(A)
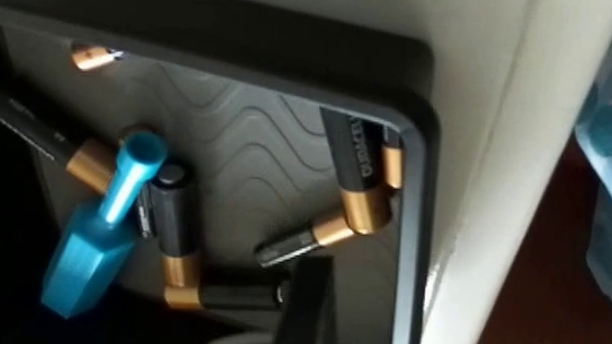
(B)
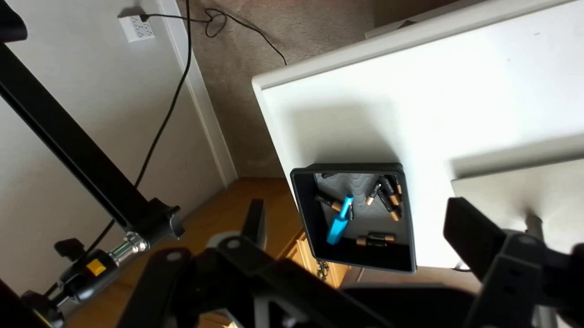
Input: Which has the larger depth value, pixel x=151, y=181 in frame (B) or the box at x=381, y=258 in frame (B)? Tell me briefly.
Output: It's pixel x=151, y=181 in frame (B).
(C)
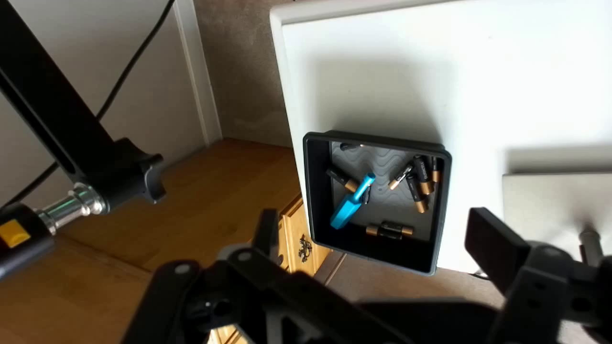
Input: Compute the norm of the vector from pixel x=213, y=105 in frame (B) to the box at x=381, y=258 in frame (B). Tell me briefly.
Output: Roughly 1276 millimetres in a straight line.
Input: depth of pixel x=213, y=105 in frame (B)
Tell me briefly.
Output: I'd estimate 1618 millimetres.
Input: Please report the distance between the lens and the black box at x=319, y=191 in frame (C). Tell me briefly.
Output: 482 millimetres from the camera.
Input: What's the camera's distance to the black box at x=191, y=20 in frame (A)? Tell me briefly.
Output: That's 211 millimetres.
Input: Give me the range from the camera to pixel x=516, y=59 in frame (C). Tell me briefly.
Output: Maybe 332 millimetres.
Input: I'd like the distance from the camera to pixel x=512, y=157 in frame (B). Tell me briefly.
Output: 408 millimetres from the camera.
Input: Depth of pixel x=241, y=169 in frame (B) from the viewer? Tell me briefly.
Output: 1729 millimetres or so.
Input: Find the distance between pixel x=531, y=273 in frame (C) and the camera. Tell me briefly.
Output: The camera is 97 millimetres from pixel x=531, y=273 in frame (C).
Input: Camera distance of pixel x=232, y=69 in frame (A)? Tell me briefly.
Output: 189 millimetres.
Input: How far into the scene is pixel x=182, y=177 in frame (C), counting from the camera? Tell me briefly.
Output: Looks like 1265 millimetres.
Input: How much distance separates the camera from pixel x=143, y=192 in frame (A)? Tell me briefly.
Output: Looks like 295 millimetres.
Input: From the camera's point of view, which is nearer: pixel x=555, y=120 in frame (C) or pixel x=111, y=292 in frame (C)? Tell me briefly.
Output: Pixel x=555, y=120 in frame (C).
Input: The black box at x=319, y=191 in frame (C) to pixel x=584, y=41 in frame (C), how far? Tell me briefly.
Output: I get 317 millimetres.
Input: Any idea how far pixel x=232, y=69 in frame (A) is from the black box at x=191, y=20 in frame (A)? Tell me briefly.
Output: Looks like 29 millimetres.
